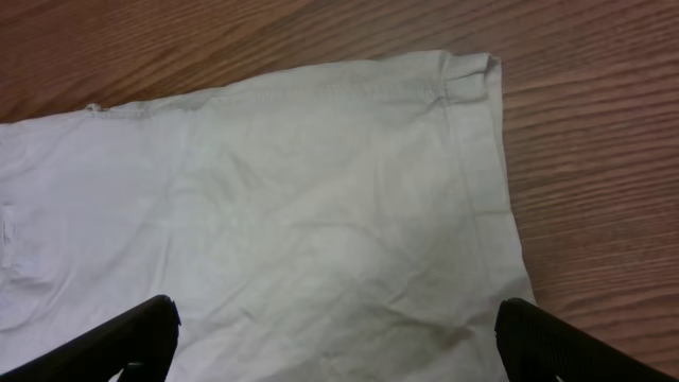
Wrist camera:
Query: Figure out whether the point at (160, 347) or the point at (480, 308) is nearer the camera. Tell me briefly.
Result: The point at (160, 347) is nearer.
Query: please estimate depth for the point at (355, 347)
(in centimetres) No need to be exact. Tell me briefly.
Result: I'd say 28cm.
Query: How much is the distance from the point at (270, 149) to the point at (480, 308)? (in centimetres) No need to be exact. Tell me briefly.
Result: Straight line: 21cm.
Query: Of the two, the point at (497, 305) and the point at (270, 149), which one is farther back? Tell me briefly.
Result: It would be the point at (270, 149).
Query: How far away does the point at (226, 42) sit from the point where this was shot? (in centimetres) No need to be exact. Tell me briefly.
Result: 32cm.
